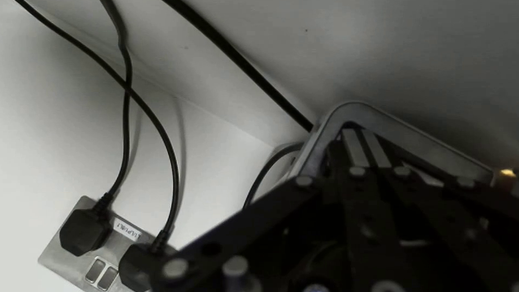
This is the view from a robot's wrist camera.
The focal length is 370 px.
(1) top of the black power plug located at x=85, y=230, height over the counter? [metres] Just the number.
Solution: 0.214
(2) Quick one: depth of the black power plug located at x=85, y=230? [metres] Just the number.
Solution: 0.428
